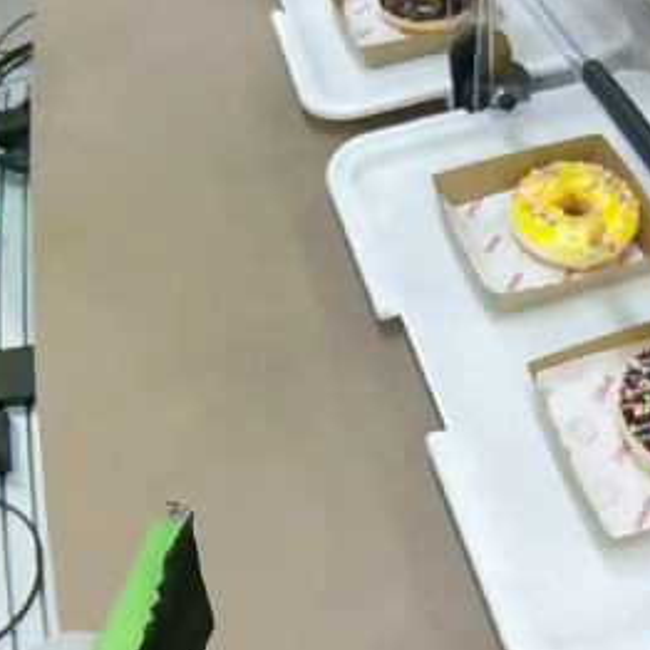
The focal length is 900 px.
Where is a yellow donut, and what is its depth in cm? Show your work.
Position in the image: (579, 212)
Endpoints: (514, 215), (638, 215)
Size in the image = 638 - 514 = 124 px
Physical size: about 9.0 cm
Distance = focal length * physical size / size in the image = 900 * 9.0 / 124 = 65.3 cm
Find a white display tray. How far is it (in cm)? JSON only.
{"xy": [584, 606], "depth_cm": 48.5}
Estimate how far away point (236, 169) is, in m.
0.743
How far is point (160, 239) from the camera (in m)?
0.702
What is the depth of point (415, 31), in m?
0.816
